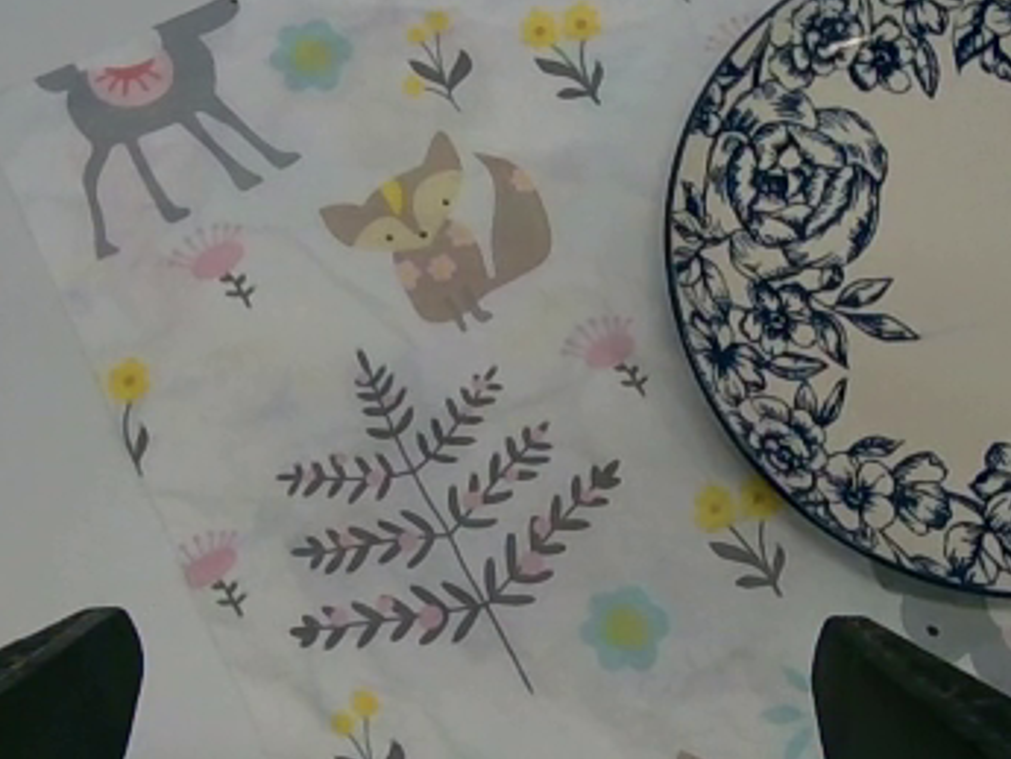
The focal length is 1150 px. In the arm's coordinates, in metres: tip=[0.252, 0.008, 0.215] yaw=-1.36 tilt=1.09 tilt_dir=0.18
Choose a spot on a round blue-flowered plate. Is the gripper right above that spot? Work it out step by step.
Round blue-flowered plate: pixel (1009, 268)
Where the gripper would land: (462, 694)
Gap right in the image ≈ 0.174 m
Gap up in the image ≈ 0.137 m
Image right, in the arm's axes = (cos(yaw), sin(yaw)) = (cos(-1.36), sin(-1.36)) = (0.209, -0.978)
Image up, in the arm's axes = (-sin(yaw), cos(yaw)) = (0.978, 0.209)
Move = gap right * image right + gap up * image up = 0.174 * (0.209, -0.978) + 0.137 * (0.978, 0.209) = (0.170, -0.142) m
Target = tip + move = (0.252, 0.008) + (0.170, -0.142) = (0.422, -0.134) m
Distance to move = sqrt(0.170^2 + (-0.142)^2) = 0.222 m
Lined up (within 0.02 m)? 0.222 >= 0.02, so no
